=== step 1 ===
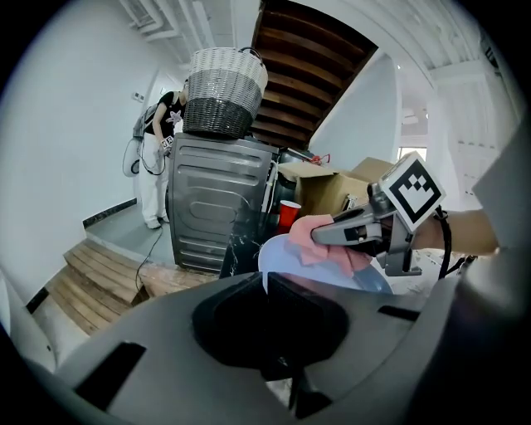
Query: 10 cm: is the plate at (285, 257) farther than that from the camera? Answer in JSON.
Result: {"value": true}
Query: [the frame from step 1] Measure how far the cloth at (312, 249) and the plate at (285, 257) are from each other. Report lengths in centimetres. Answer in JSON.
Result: {"value_cm": 6.4}
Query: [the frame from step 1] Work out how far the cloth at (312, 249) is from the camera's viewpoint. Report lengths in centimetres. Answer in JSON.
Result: {"value_cm": 20.8}
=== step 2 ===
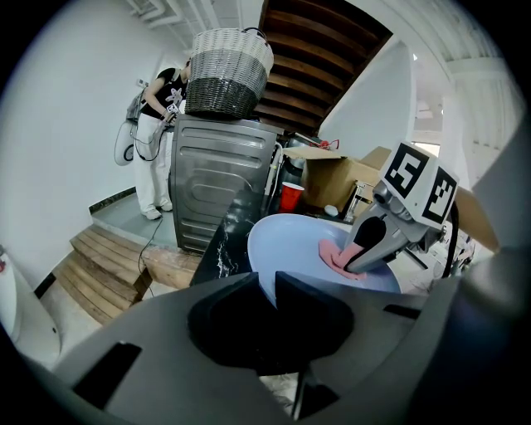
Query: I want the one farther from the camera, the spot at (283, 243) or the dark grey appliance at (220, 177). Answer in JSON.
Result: {"value": "dark grey appliance at (220, 177)"}
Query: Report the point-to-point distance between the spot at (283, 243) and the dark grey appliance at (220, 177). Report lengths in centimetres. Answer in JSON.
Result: {"value_cm": 51.2}
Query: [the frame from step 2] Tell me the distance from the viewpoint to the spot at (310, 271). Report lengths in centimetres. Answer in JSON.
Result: {"value_cm": 15.7}
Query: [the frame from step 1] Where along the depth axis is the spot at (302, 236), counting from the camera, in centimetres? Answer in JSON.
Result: {"value_cm": 21.8}
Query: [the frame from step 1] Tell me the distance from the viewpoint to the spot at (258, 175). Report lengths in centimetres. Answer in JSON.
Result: {"value_cm": 60.3}
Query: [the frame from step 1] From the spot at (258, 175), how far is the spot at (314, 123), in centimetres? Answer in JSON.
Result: {"value_cm": 194.2}
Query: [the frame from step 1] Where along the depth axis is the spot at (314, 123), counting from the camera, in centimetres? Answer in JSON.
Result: {"value_cm": 178.2}
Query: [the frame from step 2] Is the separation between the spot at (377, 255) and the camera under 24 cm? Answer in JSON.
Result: {"value": true}
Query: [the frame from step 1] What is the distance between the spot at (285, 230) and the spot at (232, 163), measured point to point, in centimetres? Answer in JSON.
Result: {"value_cm": 40.3}
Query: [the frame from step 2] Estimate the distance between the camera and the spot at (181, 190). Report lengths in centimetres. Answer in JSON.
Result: {"value_cm": 58.9}
